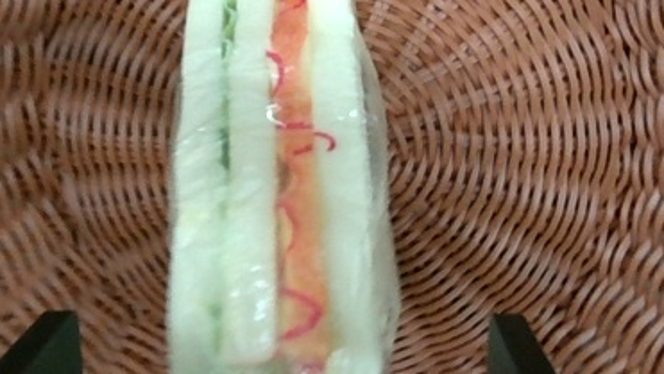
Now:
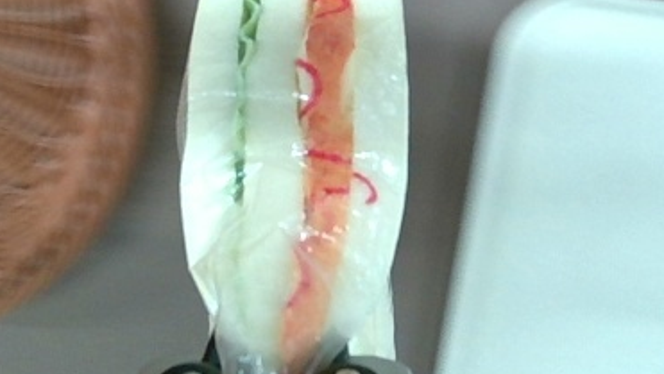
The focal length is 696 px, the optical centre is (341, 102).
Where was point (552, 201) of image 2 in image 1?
out of view
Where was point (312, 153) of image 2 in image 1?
moved
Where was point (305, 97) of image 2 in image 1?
moved
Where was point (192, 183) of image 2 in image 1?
moved
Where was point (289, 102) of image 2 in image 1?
moved
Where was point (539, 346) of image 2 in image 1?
out of view
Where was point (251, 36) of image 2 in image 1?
moved
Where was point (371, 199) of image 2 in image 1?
moved
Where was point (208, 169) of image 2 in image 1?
moved
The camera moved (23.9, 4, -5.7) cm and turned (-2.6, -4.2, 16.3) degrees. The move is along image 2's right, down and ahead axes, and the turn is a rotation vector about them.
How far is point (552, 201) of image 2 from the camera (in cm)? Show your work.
In image 1: out of view, so can't triangulate
Depth by eye ≈ 33.9 cm
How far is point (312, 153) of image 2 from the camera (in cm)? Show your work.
In image 1: it moved, so can't triangulate
Depth by eye ≈ 14.4 cm
